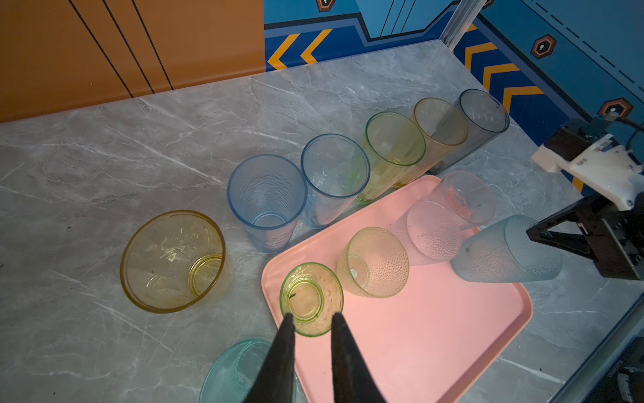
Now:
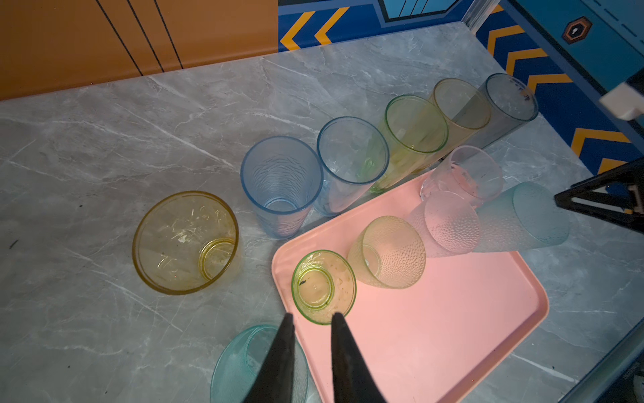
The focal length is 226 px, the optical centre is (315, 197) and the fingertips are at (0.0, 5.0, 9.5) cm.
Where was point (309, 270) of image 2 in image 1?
[298, 283]
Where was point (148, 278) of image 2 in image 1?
[136, 298]
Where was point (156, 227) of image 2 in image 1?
[145, 246]
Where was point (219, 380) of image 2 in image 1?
[207, 397]
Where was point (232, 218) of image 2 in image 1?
[219, 236]
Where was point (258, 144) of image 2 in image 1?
[244, 163]
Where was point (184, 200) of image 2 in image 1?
[172, 219]
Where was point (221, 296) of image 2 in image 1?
[212, 312]
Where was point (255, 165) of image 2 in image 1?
[242, 182]
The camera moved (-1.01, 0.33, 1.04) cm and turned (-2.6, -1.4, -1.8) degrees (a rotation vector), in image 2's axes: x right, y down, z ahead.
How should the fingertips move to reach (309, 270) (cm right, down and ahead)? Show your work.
Match in image 1: (298, 283)
Lens distortion: small
Corrected for the turn = (298, 283) rotated by (2.6, 1.4, 1.8) degrees = (301, 271)
Shift in x = 301 - 309 = -8 px, too small to triangulate
Estimated depth ≈ 32.4 cm
Right of the camera ≈ -0.8 cm
Down from the camera ≈ 9.8 cm
Offset = (right, down, depth) - fingertips = (-0.8, 9.8, 32.4) - (0.0, 5.0, 9.5) = (-0.8, 4.8, 22.9) cm
Between the fingers? no
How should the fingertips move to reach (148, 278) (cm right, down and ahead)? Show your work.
Match in image 1: (136, 298)
Lens distortion: small
Corrected for the turn = (136, 298) rotated by (2.6, 1.4, 1.8) degrees = (145, 279)
Shift in x = 145 - 148 = -3 px, too small to triangulate
Estimated depth ≈ 17.9 cm
Right of the camera ≈ -13.2 cm
Down from the camera ≈ 6.0 cm
Offset = (right, down, depth) - fingertips = (-13.2, 6.0, 17.9) - (0.0, 5.0, 9.5) = (-13.2, 1.0, 8.4) cm
Between the fingers? no
